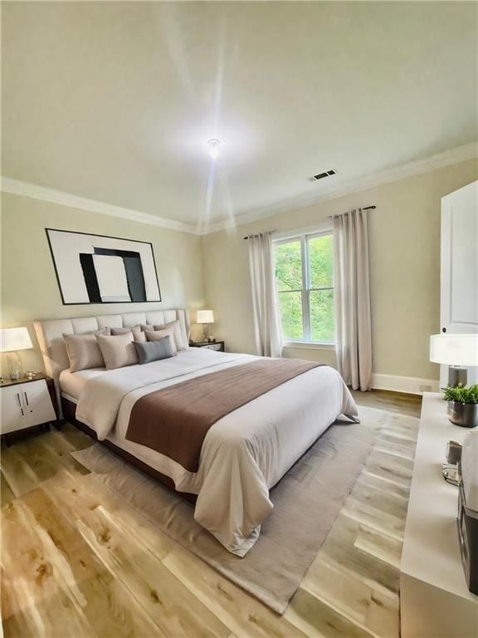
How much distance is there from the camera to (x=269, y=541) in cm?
149

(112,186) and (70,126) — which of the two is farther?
(112,186)

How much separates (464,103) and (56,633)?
4061 millimetres

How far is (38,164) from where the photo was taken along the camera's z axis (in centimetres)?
262

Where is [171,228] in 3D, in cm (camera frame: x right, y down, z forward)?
(-120, -159, 466)

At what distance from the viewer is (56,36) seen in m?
1.41

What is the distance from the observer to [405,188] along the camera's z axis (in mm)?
3172

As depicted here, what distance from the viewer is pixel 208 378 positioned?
8.05ft

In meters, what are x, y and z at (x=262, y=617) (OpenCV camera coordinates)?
(0.10, 1.28, 1.13)

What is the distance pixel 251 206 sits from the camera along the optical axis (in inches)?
165

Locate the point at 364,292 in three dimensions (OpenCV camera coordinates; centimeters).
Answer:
(166, -36, 348)

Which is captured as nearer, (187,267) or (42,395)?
(42,395)

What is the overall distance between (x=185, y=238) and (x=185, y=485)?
166 inches

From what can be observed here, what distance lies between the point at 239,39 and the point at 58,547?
10.0ft

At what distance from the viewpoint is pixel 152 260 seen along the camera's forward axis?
4.34 metres

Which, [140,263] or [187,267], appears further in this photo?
[187,267]

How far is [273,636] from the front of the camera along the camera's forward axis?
3.49 feet

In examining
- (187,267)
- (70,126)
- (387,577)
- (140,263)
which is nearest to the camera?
(387,577)

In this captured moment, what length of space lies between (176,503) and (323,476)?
1077 millimetres

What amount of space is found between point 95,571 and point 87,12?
281cm

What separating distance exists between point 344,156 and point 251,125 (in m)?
1.20

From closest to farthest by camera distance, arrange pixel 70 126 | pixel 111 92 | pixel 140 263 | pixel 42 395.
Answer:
pixel 111 92
pixel 70 126
pixel 42 395
pixel 140 263

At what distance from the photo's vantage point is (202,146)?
8.11 ft
